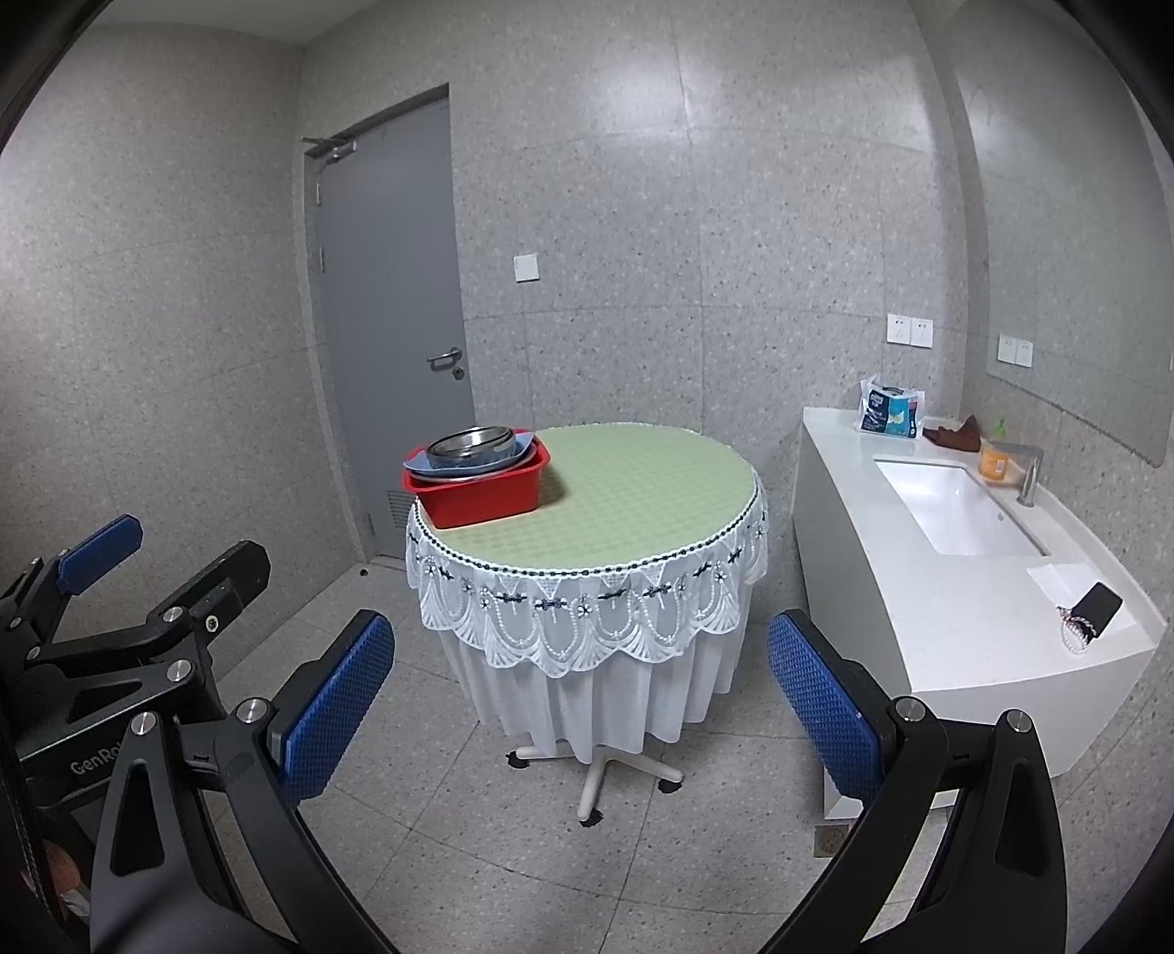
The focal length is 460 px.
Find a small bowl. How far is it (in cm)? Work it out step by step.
Location: (478, 445)
Edge pixels: (426, 455), (515, 440)
Apparent size = √((515 − 426)² + (455 − 440)²) = 90 px
Real size ≈ 13.9 cm
Depth = focal length × real size / apparent size = 460 × 13.9 / 90 = 71.0 cm
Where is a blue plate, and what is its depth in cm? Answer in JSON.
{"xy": [417, 465], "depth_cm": 65.9}
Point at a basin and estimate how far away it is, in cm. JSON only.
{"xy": [960, 518], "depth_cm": 82.5}
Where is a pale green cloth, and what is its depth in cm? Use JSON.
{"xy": [625, 492], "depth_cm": 71.7}
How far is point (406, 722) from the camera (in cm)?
129.8
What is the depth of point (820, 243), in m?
1.09
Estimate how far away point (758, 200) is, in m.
1.10
